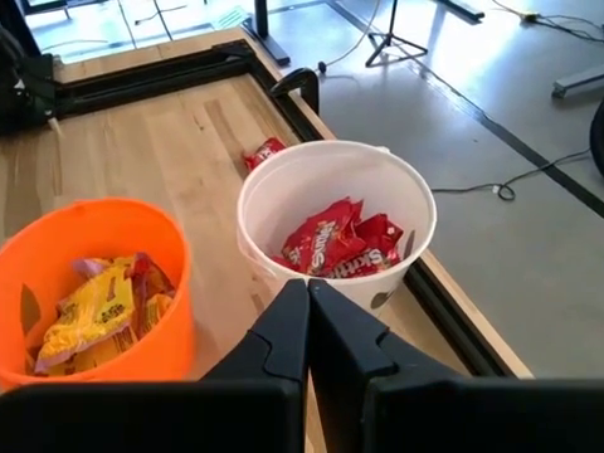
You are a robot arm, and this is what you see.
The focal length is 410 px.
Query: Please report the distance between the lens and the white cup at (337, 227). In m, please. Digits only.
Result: 0.348
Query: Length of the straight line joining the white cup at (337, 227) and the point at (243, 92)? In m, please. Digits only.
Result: 0.368
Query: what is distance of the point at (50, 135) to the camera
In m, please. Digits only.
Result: 0.557
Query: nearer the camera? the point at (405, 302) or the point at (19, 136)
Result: point at (405, 302)
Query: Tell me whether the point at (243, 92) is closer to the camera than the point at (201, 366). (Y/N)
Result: N
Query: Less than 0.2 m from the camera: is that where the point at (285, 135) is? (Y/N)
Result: N
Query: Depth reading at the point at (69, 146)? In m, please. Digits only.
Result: 0.542
